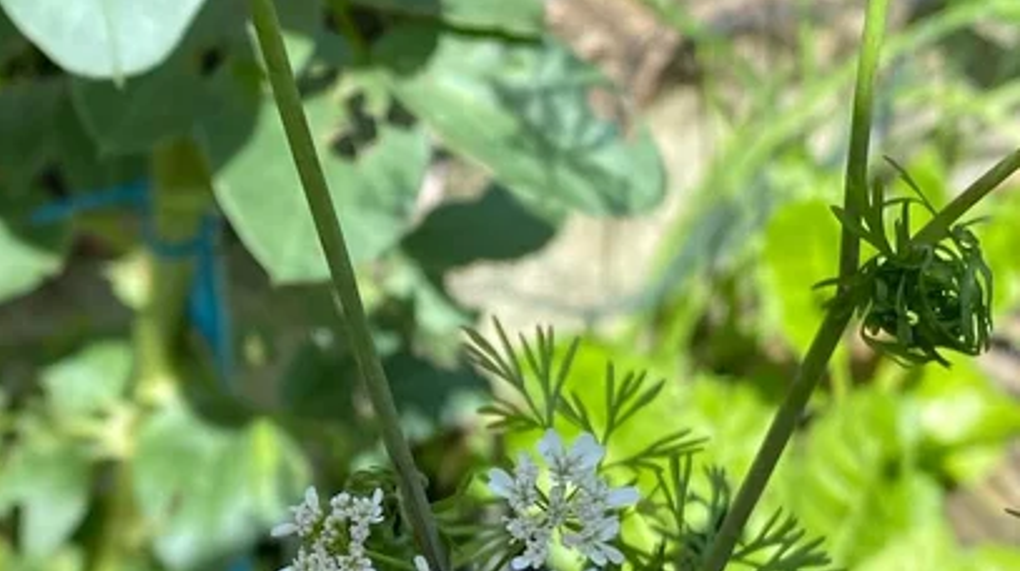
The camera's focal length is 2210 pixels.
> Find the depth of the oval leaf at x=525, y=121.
around 33.6 cm
